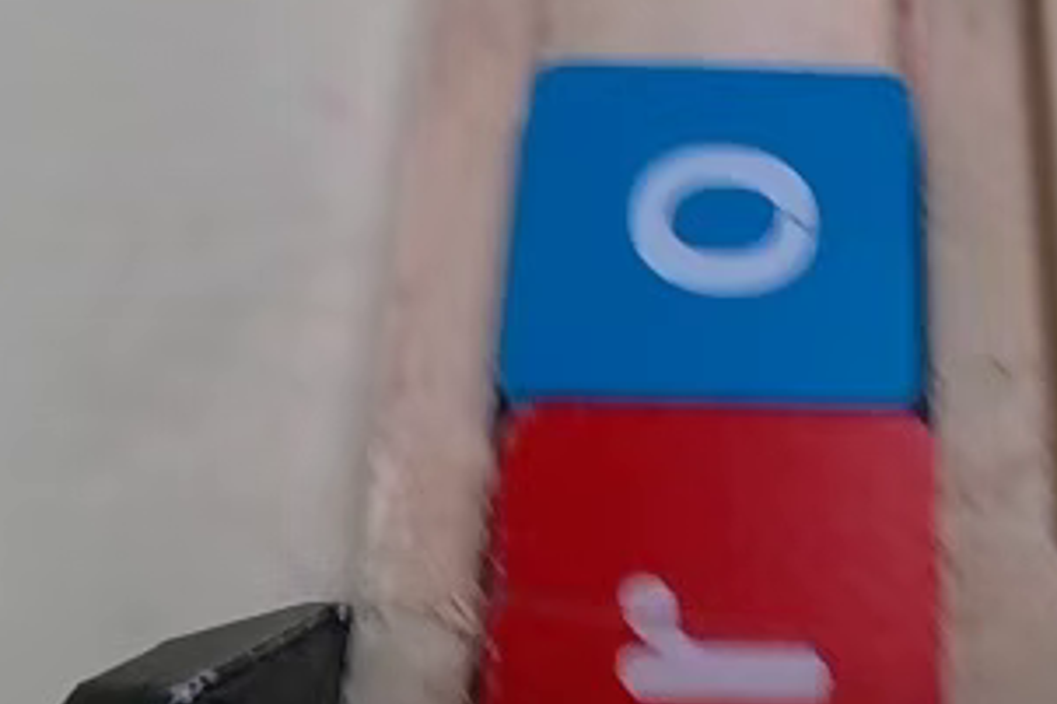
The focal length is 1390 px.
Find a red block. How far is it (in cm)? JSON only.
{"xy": [715, 576], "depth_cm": 9.0}
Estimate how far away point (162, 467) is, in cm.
10.2
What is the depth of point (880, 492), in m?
0.092
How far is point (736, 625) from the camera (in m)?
0.088
